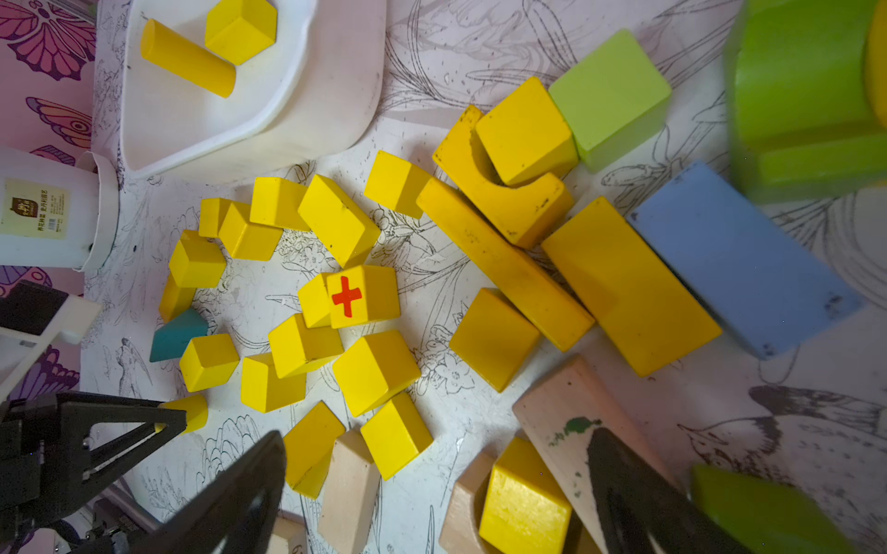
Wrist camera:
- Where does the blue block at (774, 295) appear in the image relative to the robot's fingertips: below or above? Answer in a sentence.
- The blue block at (774, 295) appears above the robot's fingertips in the image.
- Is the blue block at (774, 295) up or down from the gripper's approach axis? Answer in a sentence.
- To aim directly at the blue block at (774, 295), the end effector must shift, in its own frame, up.
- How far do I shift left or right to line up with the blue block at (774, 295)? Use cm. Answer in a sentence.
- The lateral offset of the blue block at (774, 295) from the gripper fingertips is 10.7 cm to the right.
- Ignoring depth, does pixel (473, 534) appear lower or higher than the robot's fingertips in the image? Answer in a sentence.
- In the image, pixel (473, 534) appears lower than the robot's fingertips.
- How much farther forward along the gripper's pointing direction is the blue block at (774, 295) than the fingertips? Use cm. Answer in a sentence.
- The gripper's remaining advance to be level with the blue block at (774, 295) is 2.3 cm.
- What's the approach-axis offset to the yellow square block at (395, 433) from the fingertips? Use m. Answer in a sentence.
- To be level with the yellow square block at (395, 433), the gripper must still advance 0.052 m.
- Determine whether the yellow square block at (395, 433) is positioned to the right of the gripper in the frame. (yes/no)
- No
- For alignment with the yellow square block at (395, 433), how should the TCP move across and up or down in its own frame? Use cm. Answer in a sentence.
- The sideways and vertical offset from the gripper's axis to the yellow square block at (395, 433) is 2.2 cm to the left and 6.1 cm down.
